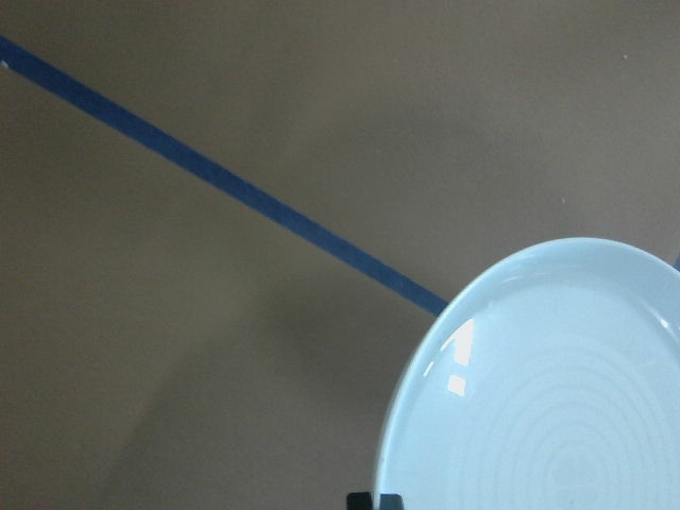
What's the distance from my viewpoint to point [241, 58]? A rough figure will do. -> 0.22 m
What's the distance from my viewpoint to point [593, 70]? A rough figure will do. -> 0.27 m
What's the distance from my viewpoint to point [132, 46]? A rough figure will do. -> 0.21 m
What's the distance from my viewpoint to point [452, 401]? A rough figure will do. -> 0.18 m
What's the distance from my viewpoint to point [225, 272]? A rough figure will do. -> 0.23 m
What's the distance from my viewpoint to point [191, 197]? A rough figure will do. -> 0.22 m
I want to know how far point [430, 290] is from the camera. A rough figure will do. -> 0.26 m
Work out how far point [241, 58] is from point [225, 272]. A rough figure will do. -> 0.10 m
